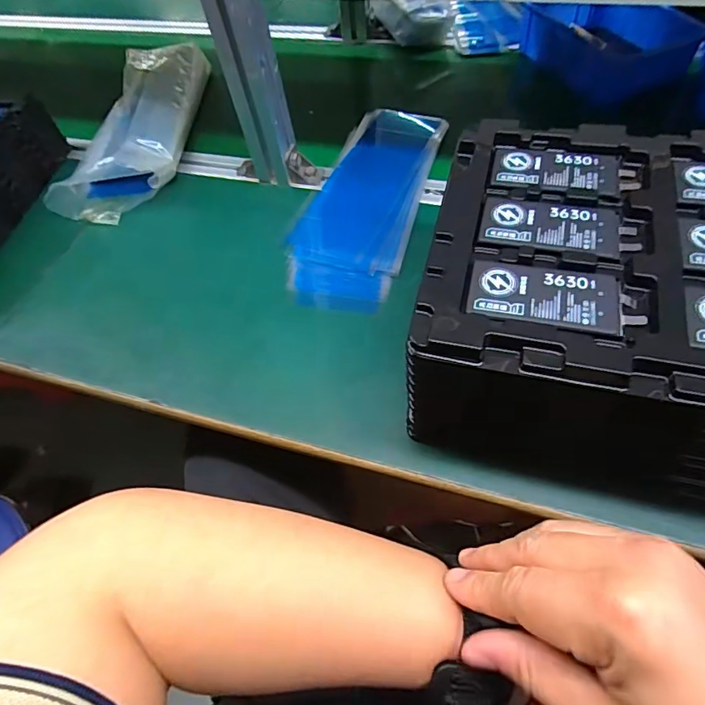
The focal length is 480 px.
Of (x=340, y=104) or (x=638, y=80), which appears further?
(x=340, y=104)

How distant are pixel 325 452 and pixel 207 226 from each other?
31.5cm

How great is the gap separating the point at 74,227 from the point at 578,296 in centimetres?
53.6

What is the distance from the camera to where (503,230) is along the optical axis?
31.2cm

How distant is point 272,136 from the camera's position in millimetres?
503

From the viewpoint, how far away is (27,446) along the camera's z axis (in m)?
1.170

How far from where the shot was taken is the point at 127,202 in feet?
1.843

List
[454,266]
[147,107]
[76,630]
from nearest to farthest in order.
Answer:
1. [76,630]
2. [454,266]
3. [147,107]

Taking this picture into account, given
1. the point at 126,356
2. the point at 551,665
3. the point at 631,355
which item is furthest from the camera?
the point at 126,356

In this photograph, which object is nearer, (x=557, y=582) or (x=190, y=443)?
(x=557, y=582)

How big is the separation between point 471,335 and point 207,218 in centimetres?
39.6

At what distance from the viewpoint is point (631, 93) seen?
1.875ft

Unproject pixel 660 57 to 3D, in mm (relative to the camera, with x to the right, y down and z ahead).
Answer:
(359, -344, 555)

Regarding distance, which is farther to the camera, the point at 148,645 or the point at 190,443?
the point at 190,443

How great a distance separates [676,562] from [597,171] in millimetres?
270

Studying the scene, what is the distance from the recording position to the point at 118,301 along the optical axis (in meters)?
0.480

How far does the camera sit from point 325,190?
0.528 m

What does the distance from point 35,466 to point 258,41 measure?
1.175 m

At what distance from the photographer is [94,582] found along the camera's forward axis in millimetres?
167

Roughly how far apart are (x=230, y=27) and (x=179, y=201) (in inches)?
8.00

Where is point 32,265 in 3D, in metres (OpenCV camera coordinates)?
(-0.352, -0.096, 0.524)

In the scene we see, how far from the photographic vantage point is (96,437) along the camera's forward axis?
124.9 cm

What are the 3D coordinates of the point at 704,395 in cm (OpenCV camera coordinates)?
(17.7, 2.1, 24.0)
